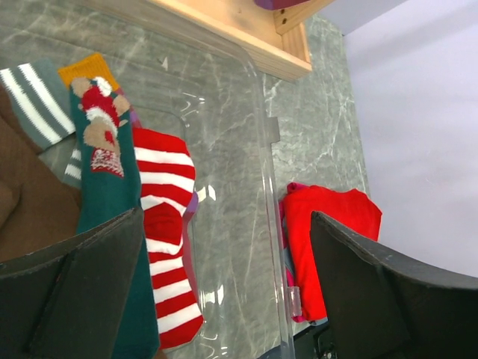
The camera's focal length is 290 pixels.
Does moving the striped sock at (163, 158) rightward, as the camera sees it, eat into the gap between it and the brown sock at (39, 209)?
(A) yes (B) no

B

If this photo were turned upside down, would the brown sock at (39, 209) show up to the left or right of the striped sock at (163, 158)?
(A) left (B) right

B

